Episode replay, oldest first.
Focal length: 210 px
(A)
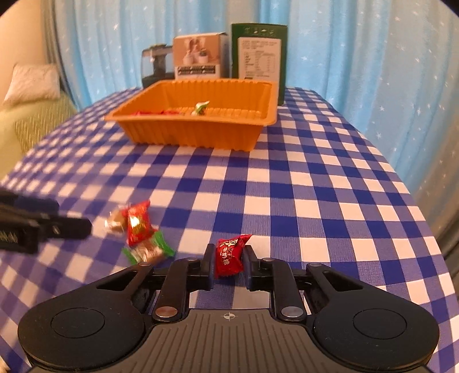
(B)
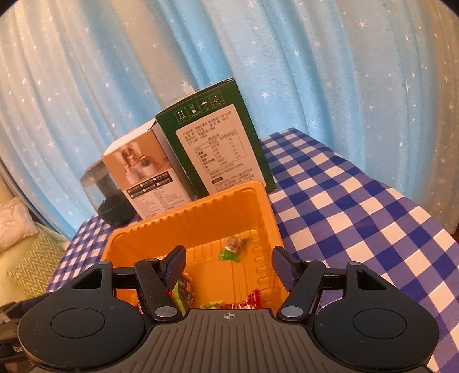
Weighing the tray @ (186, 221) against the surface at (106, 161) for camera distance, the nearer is the tray @ (186, 221).
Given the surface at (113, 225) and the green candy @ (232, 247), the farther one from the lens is the surface at (113, 225).
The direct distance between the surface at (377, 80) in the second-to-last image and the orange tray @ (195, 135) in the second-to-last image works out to 28.1 inches.
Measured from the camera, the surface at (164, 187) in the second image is 16.8 inches away.
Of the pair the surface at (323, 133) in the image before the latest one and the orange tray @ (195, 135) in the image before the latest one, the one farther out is the surface at (323, 133) in the image before the latest one.
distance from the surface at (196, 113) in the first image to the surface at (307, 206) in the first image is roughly 10.0 inches
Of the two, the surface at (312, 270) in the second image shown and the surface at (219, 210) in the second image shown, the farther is the surface at (219, 210) in the second image shown.
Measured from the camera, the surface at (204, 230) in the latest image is 12.4 inches away.
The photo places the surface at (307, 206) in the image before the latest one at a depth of 9.0 inches.
